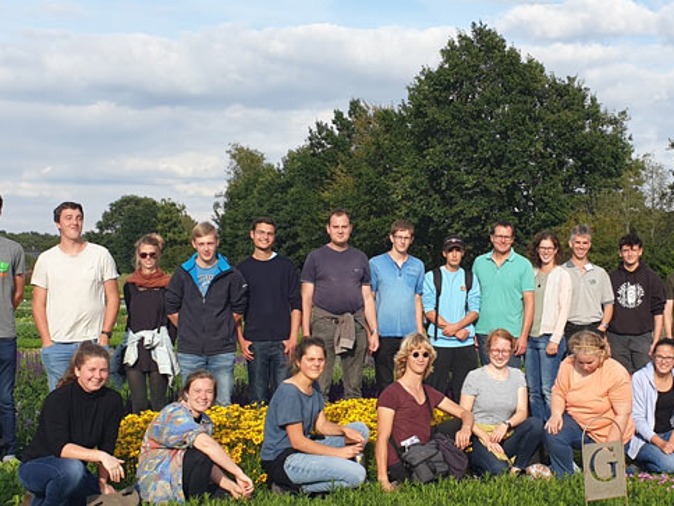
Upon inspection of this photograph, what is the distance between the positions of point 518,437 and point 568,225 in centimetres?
4052

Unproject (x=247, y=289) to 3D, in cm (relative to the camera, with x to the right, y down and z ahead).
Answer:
(-80, 33, 995)

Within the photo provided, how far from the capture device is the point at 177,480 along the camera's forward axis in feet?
25.9

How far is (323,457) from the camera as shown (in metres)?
8.26

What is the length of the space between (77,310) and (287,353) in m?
1.93

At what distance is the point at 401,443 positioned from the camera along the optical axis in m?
8.61

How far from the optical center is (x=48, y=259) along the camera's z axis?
9441mm

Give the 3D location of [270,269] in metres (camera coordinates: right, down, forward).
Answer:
(-0.60, 0.16, 10.10)

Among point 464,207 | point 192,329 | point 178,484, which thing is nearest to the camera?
point 178,484

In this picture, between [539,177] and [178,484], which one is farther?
[539,177]

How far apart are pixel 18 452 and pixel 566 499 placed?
202 inches

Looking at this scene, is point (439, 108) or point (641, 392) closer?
point (641, 392)

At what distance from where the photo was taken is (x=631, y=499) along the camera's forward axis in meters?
7.85

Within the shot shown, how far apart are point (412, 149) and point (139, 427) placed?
43999 millimetres

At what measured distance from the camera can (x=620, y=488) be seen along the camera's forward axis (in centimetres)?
691

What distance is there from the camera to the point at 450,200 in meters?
50.4

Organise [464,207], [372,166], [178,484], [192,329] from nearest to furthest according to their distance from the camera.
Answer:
[178,484]
[192,329]
[464,207]
[372,166]

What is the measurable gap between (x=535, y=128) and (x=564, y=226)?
4.88 metres

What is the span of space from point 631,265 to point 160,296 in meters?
4.59

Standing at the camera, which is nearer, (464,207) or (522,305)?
(522,305)

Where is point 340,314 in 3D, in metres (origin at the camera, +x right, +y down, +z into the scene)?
(0.03, 0.57, 10.28)

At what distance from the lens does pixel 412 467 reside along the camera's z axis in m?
8.55

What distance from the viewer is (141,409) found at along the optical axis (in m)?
9.98
